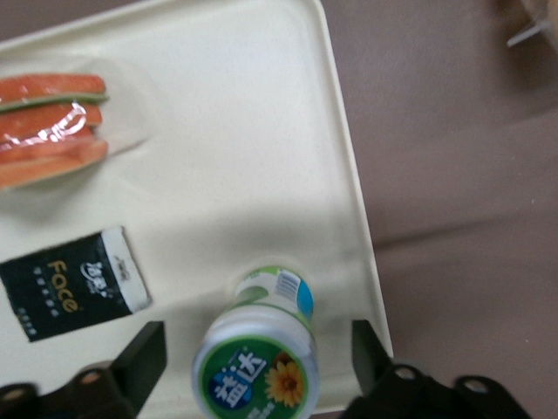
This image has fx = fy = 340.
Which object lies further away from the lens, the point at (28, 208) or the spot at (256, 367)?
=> the point at (28, 208)
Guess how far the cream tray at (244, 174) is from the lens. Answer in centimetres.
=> about 20.9 cm
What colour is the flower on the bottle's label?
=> The flower is orange-yellow.
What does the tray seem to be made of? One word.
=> Plastic
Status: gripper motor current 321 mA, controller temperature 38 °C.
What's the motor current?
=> 321 mA
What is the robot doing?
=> It seems to be reaching to grasp the white bottle with the green label.
